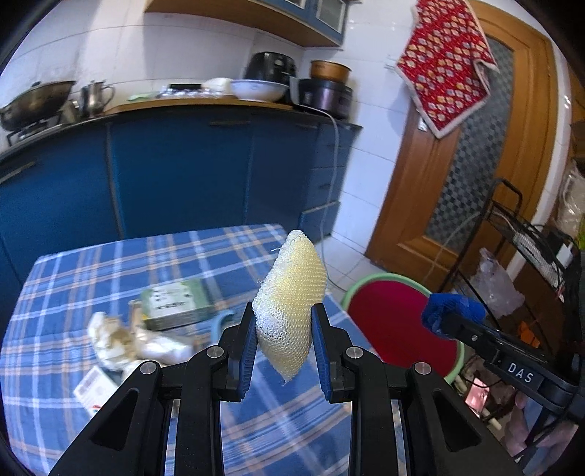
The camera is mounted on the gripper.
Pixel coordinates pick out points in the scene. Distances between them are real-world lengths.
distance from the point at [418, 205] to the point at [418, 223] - 4 inches.
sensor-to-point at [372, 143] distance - 45 inches.
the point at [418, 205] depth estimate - 42 inches.
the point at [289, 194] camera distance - 40 inches.
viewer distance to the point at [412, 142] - 37 inches.
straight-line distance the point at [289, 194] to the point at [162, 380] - 40 inches.
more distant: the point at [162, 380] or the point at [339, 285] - The point at [339, 285].
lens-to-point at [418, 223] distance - 43 inches.
